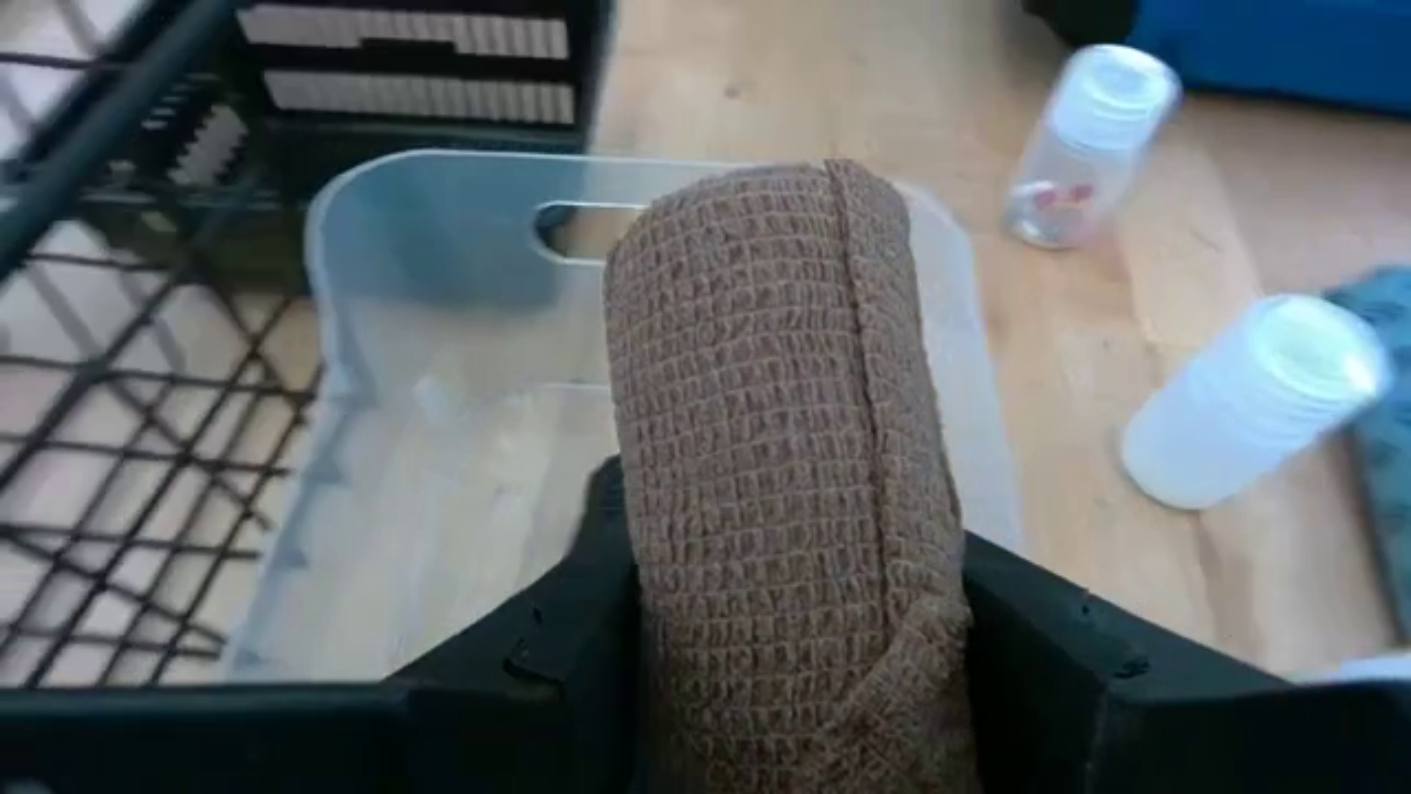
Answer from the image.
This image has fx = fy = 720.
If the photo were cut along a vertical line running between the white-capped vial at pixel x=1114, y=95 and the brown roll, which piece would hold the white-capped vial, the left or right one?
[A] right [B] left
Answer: [A]
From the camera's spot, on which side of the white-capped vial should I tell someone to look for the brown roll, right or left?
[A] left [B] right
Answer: [A]
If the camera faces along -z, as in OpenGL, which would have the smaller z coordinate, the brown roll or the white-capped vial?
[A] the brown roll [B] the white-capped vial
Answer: [B]
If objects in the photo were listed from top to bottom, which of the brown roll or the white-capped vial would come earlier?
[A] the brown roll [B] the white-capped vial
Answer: [B]
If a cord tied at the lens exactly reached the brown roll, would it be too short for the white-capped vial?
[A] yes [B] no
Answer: [A]
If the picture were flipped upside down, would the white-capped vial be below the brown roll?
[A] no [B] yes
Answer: [B]
